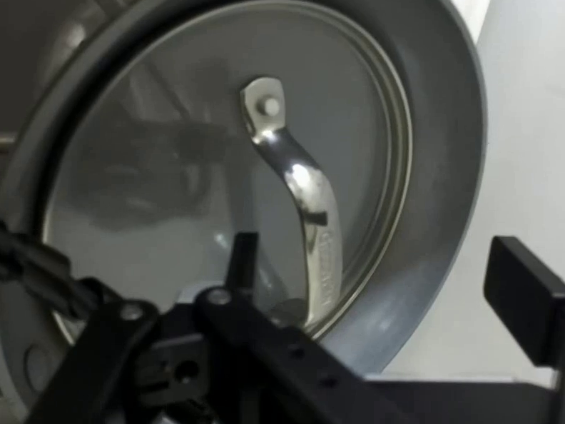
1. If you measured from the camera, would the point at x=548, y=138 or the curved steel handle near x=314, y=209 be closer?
curved steel handle near x=314, y=209
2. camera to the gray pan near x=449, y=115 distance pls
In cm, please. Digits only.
23.3
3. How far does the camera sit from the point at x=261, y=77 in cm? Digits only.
18.5
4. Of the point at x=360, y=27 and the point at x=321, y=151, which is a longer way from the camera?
point at x=321, y=151
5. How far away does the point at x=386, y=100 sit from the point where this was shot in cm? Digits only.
23.0
